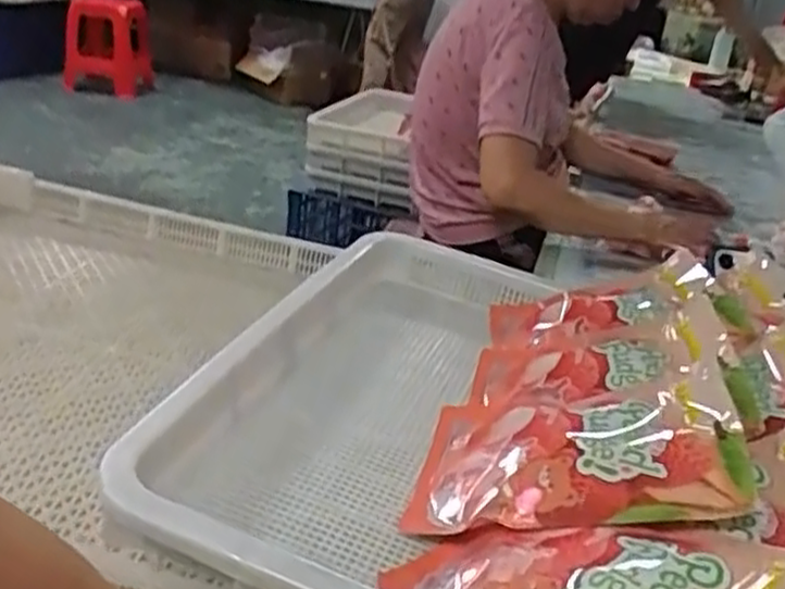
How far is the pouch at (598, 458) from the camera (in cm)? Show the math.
Edges: (418, 474), (748, 454)
Physical size ≈ 21.7 cm
Size in the image = √((748 − 418)² + (474 − 454)²) = 331 px
Focal length ≈ 830 px
Distance from the camera = focal length × physical size ÷ size in the image = 830 × 21.7 ÷ 331 = 54.4 cm
